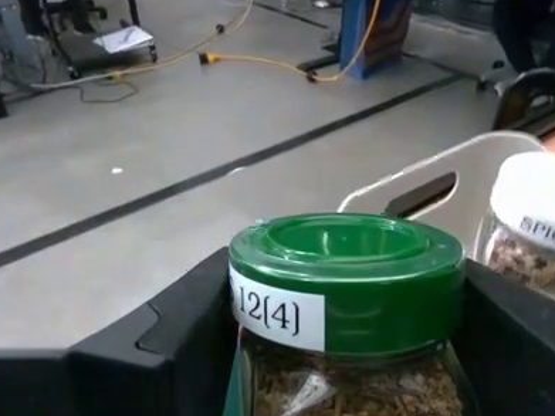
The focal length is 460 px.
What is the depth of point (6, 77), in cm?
250.8
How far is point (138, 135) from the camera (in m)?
2.166
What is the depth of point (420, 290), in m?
0.075
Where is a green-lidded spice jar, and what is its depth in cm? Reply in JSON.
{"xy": [349, 278], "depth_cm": 7.3}
